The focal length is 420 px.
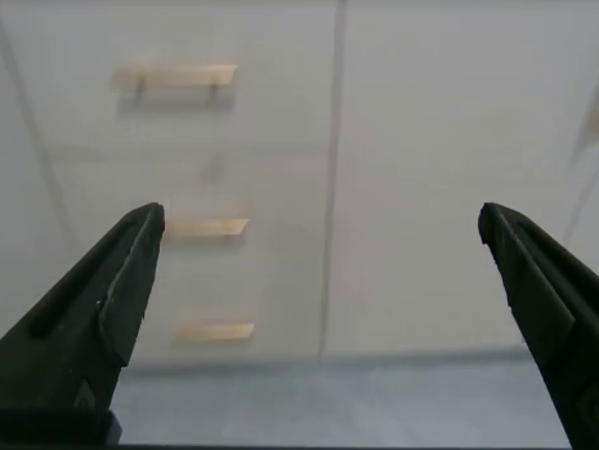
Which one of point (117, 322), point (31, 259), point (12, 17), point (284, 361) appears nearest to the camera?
point (117, 322)

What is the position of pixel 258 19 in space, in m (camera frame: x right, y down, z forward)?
(-0.050, -0.250, 0.507)

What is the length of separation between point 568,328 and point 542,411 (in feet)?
3.004

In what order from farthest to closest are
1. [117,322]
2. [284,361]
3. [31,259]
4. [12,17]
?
[284,361], [31,259], [12,17], [117,322]

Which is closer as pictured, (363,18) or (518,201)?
(363,18)

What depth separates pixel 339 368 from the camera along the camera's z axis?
89.4 cm

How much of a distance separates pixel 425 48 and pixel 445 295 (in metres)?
0.488

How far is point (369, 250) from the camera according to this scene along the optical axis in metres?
0.750

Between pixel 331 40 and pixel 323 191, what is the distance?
225 millimetres

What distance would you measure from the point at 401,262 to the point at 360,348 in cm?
25.3

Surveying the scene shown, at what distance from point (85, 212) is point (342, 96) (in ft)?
1.394

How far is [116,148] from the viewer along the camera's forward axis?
585 mm

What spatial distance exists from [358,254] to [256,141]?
0.283 meters

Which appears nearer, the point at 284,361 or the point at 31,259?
the point at 31,259

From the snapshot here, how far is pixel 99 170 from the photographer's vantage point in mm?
602

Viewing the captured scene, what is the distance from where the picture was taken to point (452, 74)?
1.874 feet

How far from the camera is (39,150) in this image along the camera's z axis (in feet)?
1.888

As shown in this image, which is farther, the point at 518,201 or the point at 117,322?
the point at 518,201

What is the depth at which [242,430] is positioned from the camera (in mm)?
795

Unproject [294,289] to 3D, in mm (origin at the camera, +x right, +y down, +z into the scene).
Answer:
(-10, 120, 789)

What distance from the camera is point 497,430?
0.792 metres

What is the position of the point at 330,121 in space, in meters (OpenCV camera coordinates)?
(0.044, -0.147, 0.597)

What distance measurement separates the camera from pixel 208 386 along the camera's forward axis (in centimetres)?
86.5
